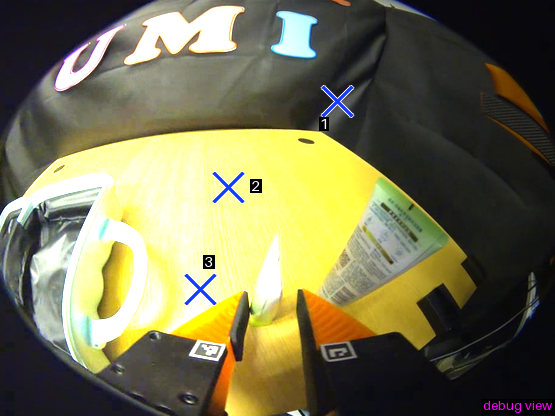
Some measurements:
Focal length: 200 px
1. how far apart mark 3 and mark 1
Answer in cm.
77.3cm
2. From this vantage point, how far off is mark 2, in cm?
31.7cm
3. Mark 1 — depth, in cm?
61.3cm
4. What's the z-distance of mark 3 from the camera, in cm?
17.3cm
